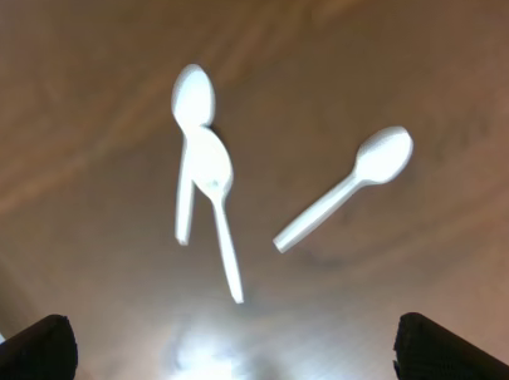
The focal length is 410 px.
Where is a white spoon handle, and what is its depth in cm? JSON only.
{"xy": [313, 216], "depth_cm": 39.9}
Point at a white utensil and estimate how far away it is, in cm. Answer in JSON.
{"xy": [194, 93], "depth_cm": 39.3}
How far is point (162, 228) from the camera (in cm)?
40.0
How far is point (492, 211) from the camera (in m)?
0.398
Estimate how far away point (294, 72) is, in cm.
39.3
